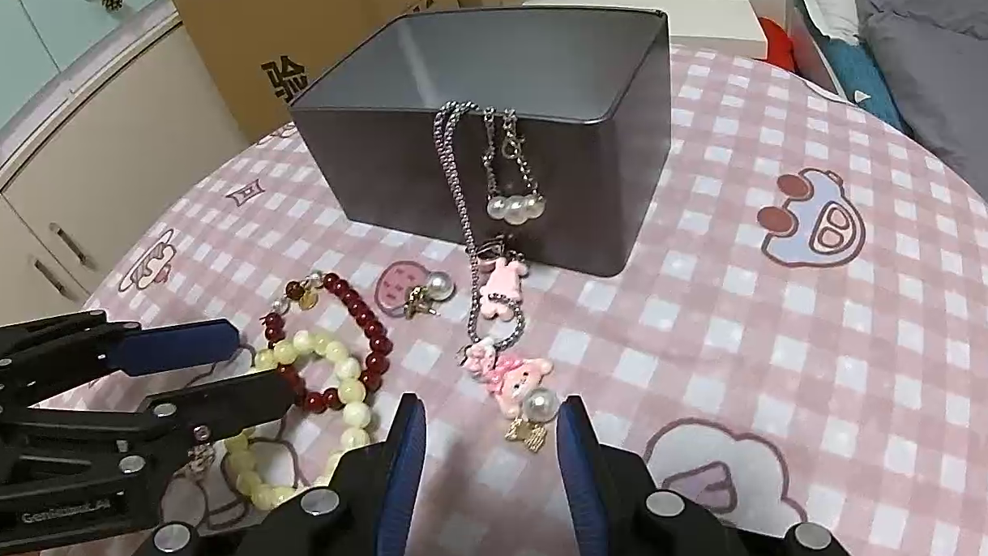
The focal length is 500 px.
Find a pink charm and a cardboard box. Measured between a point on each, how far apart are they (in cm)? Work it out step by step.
Pink charm: at (505, 278), depth ~ 18.6 cm
Cardboard box: at (271, 14), depth ~ 71.8 cm
Difference across the image ~ 60.0 cm
Depth difference = 71.8 - 18.6 = 53.2 cm
Total distance = sqrt(difference across the image**2 + depth difference**2) = sqrt(60.0**2 + 53.2**2) = 80.2 cm
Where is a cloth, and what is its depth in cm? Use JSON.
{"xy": [865, 391], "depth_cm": 12.8}
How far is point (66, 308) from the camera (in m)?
0.668
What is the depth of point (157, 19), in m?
0.813
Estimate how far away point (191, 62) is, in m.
0.839
